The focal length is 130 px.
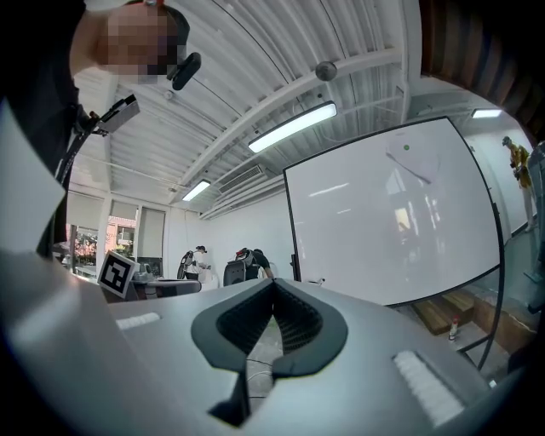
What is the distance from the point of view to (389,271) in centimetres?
44.2

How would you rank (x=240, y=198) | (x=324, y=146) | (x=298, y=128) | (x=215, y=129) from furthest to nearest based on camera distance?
(x=240, y=198) → (x=324, y=146) → (x=215, y=129) → (x=298, y=128)

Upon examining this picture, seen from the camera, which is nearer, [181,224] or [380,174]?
[380,174]

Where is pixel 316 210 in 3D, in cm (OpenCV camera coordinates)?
(22.9, -2.9, 69.3)

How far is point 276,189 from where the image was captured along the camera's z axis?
9.667ft

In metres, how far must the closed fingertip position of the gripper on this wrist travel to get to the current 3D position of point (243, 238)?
3.420

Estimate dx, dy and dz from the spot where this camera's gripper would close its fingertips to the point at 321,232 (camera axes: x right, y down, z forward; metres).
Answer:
(0.254, 0.037, 0.552)

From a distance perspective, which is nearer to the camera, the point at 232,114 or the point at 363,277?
the point at 363,277

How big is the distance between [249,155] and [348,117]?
1.723 meters

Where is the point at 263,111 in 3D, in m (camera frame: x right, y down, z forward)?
(-0.133, -1.212, 1.240)

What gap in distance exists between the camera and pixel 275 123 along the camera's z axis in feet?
5.191

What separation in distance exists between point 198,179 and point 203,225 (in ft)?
7.182

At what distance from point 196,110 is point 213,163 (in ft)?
3.567

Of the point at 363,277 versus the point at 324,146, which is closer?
the point at 363,277

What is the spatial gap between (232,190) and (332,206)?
2.817m

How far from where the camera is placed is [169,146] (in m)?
1.605

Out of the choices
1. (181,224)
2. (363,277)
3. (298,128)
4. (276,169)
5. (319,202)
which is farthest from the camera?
(181,224)

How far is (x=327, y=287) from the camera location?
23.18 inches

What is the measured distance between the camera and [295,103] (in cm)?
129.8

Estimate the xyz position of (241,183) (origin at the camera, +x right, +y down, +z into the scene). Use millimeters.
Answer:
(-711, -689, 2626)

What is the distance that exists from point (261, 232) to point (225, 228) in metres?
1.440

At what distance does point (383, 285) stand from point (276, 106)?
1792 millimetres

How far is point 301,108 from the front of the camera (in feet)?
4.476

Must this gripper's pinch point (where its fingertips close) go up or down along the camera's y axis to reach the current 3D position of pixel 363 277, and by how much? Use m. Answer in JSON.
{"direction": "down", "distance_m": 0.237}

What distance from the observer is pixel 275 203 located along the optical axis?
9.977 ft

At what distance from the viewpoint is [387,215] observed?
0.489m

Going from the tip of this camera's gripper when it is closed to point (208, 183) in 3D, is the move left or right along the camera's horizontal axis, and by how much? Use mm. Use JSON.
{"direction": "left", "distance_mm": 1334}
